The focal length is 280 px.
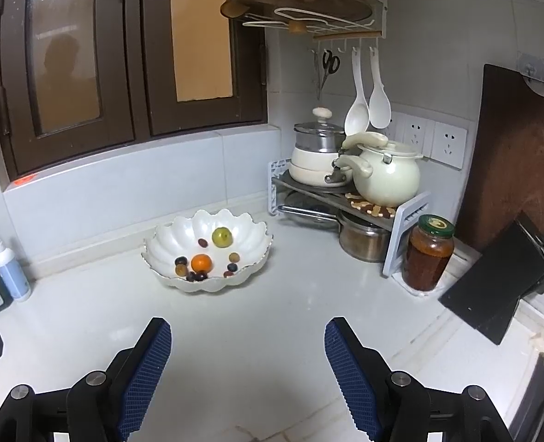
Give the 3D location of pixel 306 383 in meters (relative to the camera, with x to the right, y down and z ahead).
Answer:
(0.054, 0.234, 0.365)

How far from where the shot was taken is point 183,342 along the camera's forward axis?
1.399 ft

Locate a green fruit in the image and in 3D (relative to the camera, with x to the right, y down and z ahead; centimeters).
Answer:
(222, 235), at (-11.7, 3.4, 65.9)

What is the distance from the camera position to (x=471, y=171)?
1.604 feet

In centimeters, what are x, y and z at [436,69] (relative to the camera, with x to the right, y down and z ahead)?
(38.0, -35.0, 50.2)

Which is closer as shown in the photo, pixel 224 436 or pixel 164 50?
pixel 224 436

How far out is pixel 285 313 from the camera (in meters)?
0.498

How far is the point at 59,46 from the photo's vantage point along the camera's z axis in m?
0.454

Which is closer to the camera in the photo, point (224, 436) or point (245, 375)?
point (224, 436)

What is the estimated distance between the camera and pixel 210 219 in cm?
70.7

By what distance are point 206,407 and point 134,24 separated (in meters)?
0.828

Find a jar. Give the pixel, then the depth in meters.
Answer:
[428,253], 0.496 meters

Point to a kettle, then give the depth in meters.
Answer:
(382, 179), 0.557 meters

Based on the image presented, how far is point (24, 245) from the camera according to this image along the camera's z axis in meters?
0.514

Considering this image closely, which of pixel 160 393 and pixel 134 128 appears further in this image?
pixel 134 128

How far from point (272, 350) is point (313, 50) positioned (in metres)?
0.724

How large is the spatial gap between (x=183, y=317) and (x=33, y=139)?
57.6 cm

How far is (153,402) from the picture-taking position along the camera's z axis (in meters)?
0.318

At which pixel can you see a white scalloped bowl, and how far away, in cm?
(165,246), 63.5 cm

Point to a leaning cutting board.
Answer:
[530, 158]

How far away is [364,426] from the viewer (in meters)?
0.067

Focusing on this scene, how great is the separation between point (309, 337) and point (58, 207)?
0.631m
